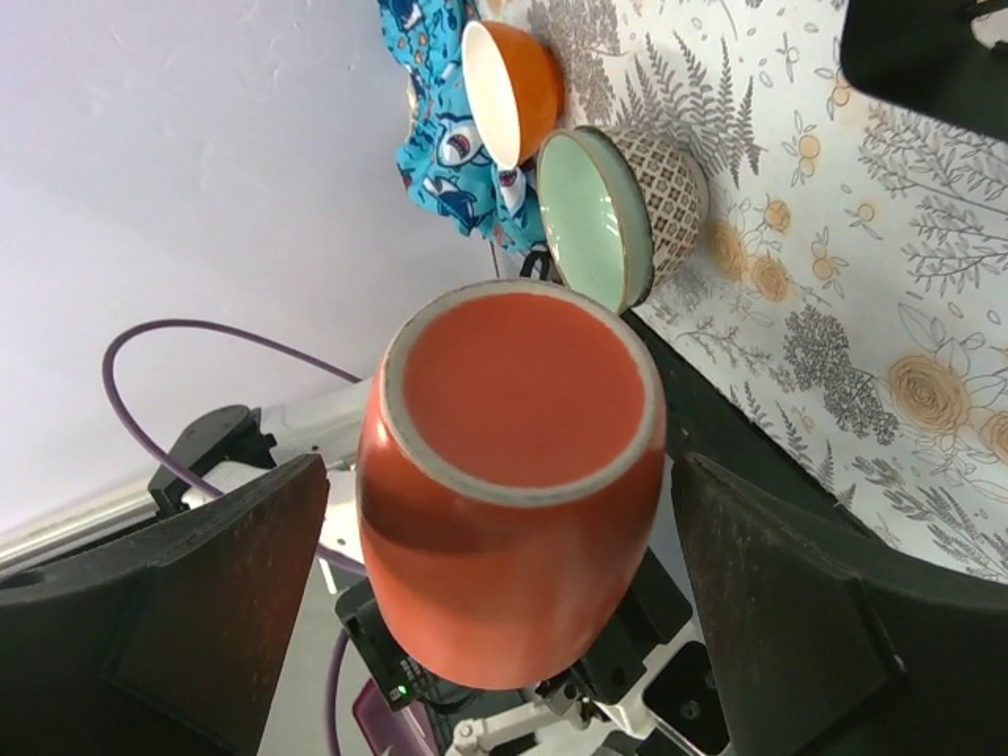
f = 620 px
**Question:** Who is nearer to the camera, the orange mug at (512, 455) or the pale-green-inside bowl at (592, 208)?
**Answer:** orange mug

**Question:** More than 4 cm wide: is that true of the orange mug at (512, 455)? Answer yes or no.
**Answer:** yes

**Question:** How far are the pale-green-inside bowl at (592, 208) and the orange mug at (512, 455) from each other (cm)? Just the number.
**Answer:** 33.3

